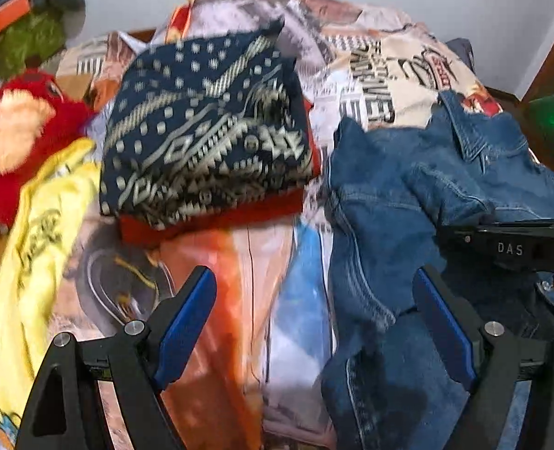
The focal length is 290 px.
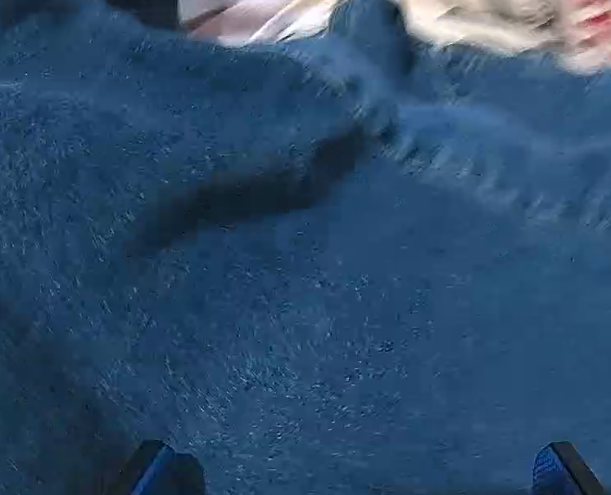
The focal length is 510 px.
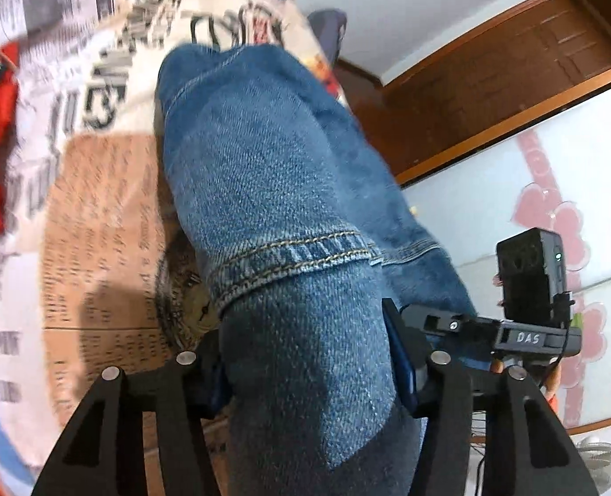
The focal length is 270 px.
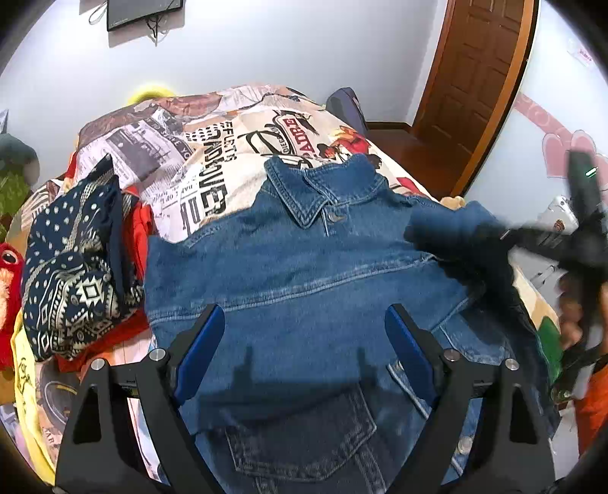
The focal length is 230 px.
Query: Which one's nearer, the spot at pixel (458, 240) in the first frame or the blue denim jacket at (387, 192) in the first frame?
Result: the spot at pixel (458, 240) in the first frame
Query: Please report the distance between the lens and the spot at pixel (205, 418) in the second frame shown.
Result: approximately 0.117 meters
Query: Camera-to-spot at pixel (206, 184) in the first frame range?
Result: approximately 0.246 meters
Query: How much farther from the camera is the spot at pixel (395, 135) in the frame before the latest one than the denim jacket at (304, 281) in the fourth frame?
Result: 1.533 meters
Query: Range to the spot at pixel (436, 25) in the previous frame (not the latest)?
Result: approximately 1.232 meters
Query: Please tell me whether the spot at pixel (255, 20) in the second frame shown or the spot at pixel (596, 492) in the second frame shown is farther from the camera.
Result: the spot at pixel (255, 20) in the second frame shown
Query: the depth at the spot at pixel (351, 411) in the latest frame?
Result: approximately 0.149 meters
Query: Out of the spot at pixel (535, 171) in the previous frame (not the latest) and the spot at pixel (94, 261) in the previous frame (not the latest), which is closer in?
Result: the spot at pixel (94, 261) in the previous frame (not the latest)
